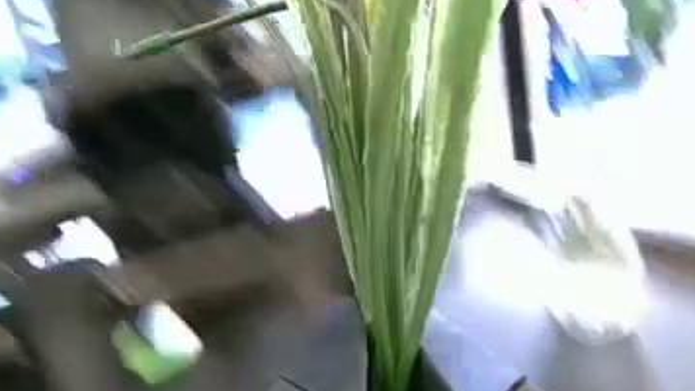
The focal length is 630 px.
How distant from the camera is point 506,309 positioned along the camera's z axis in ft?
1.617

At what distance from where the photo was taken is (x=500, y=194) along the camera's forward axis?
2.284ft

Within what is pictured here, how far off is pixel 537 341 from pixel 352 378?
0.410 meters

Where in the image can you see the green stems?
(389,202)

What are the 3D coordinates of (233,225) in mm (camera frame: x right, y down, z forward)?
(-37, 10, 203)

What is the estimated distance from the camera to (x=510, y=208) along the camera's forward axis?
2.168ft

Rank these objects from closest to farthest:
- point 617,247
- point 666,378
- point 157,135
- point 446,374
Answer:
point 446,374
point 157,135
point 666,378
point 617,247

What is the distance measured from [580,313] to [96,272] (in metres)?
0.368

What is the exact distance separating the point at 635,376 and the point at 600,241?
0.096 meters

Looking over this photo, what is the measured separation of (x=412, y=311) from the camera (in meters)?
0.096

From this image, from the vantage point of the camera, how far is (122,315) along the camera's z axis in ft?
0.677

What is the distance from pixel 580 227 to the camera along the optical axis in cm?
44.8

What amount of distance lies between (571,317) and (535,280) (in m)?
0.059

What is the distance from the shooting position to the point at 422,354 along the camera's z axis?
84 millimetres

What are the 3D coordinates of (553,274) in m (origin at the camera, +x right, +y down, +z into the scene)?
(0.152, 0.059, 0.468)

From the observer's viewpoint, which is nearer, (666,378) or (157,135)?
(157,135)

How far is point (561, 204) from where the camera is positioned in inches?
17.77
